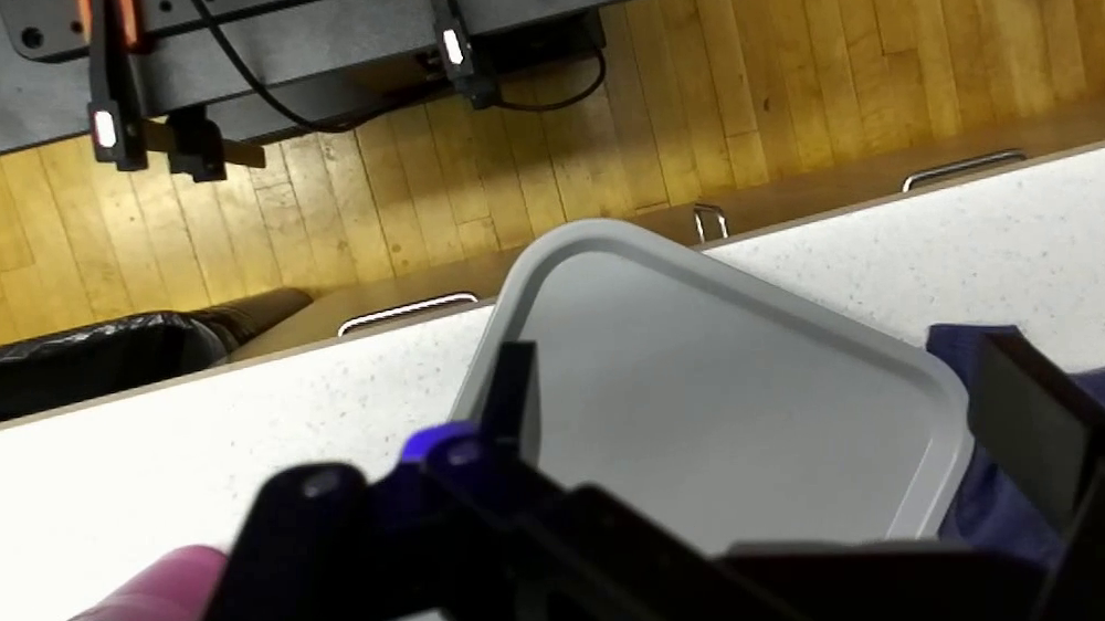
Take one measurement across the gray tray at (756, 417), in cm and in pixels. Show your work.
True size ≈ 30.4 cm
Opposite edges: (494, 312), (946, 509)
Apparent size = √((946 − 494)² + (509 − 312)²) = 493 px
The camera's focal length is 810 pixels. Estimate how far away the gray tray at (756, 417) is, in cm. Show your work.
Depth = focal length × true size / apparent size = 810 × 30.4 / 493 = 49.9 cm
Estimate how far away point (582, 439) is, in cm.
48.6
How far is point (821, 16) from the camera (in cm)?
137.1
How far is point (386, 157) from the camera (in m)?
1.320
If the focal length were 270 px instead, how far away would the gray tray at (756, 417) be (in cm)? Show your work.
Depth = focal length × true size / apparent size = 270 × 30.4 / 493 = 16.6 cm
